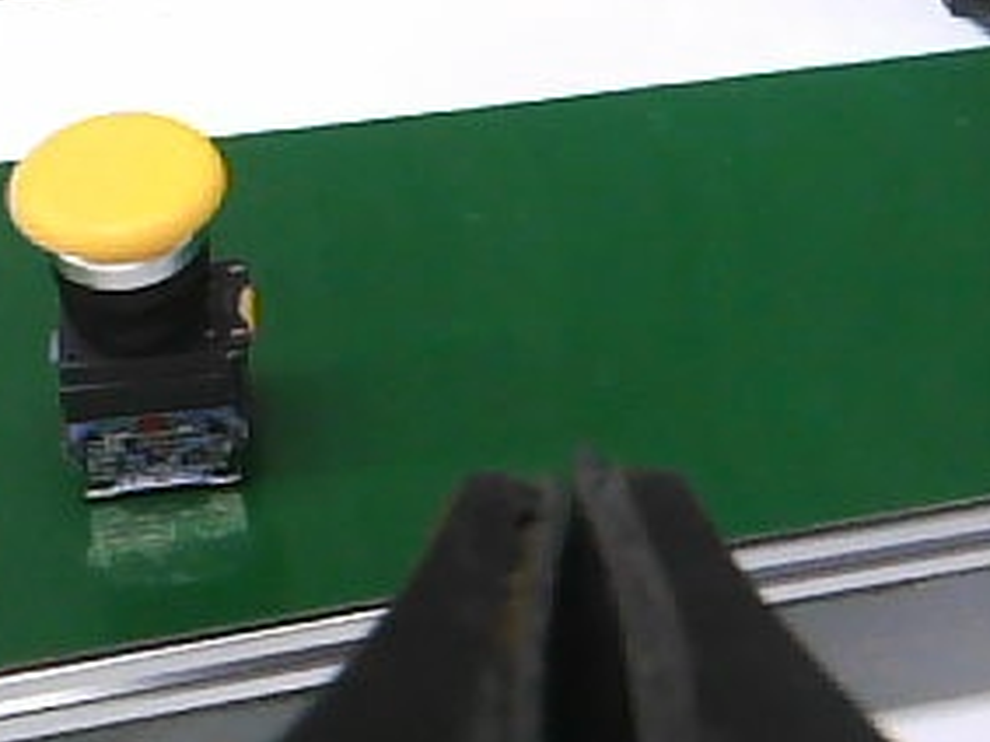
Hey, quick question: would the yellow button be too wide for the gripper if the fingers open to 88 millimetres?
no
Which lateral direction should the yellow button be displaced in so that it is horizontally centred in the frame, the camera remaining stationary?
right
